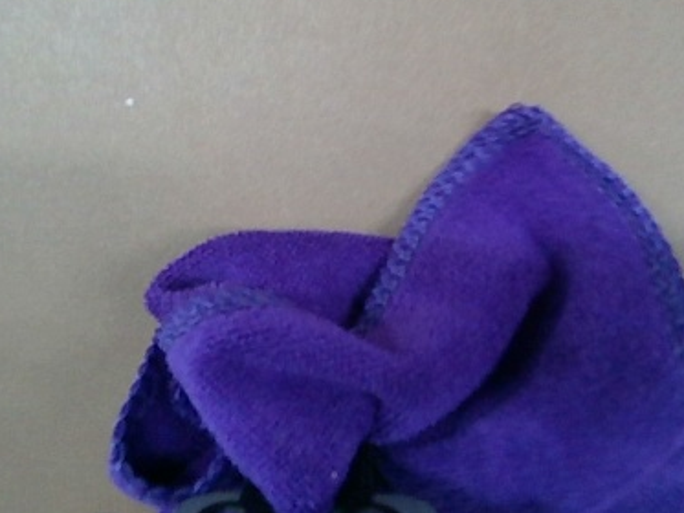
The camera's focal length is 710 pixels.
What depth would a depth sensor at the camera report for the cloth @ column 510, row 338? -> 15.0 cm.
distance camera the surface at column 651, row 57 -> 15.3 cm.
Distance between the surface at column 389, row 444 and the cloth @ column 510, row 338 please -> 3.3 cm.
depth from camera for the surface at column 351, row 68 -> 15.9 cm.
